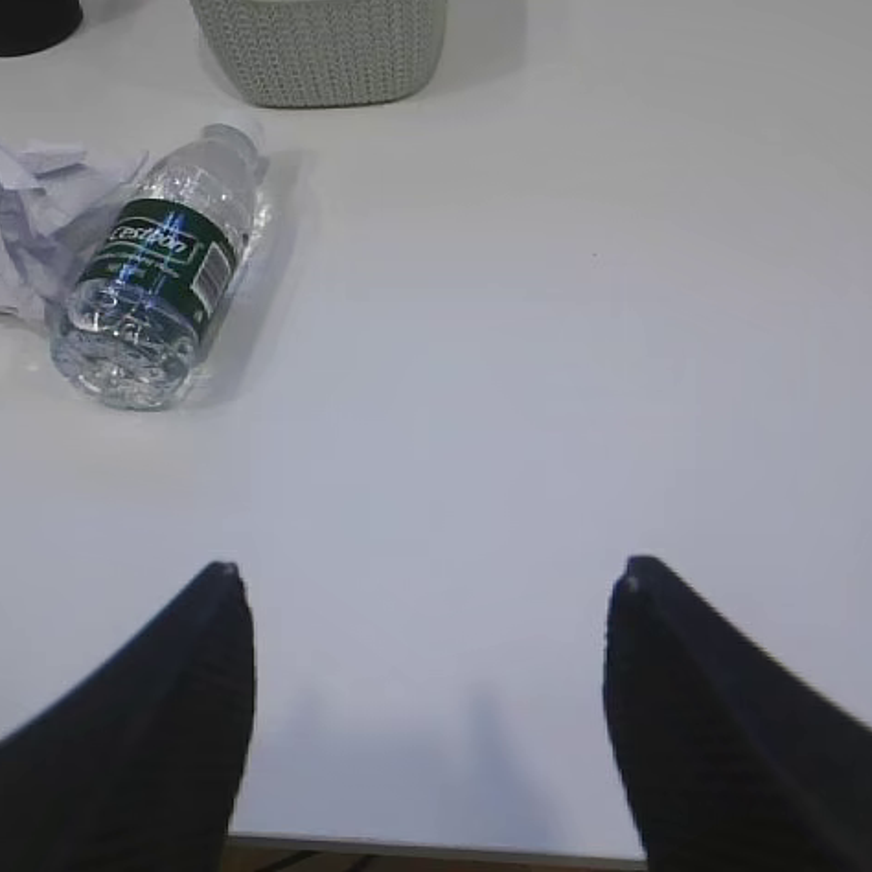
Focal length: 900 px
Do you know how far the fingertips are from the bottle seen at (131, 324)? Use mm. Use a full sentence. From the fingertips, the distance to the bottle seen at (131, 324) comes to 296mm.
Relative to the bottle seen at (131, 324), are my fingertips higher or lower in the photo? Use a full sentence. The fingertips are lower in the photo.
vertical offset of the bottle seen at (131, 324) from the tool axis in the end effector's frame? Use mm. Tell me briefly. Move 59mm down.
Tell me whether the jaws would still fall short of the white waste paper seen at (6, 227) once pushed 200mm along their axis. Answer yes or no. yes
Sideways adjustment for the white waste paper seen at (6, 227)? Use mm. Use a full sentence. The lateral move that lines the hand up with the white waste paper seen at (6, 227) is 179mm to the left.
